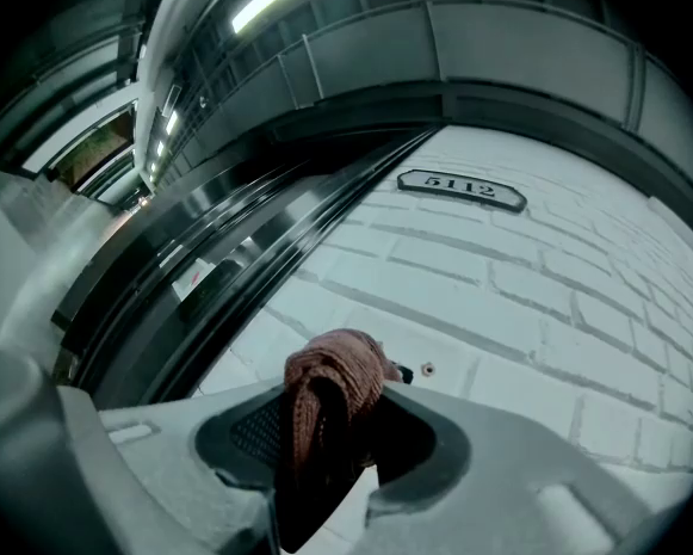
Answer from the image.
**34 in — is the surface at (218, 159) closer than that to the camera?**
No.

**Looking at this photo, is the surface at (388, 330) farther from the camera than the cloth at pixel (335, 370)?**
Yes.

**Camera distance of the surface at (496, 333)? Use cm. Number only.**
14.0

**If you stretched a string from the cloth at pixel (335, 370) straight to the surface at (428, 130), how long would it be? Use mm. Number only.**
1101

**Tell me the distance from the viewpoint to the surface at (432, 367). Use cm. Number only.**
13.7

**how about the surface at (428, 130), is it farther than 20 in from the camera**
Yes.

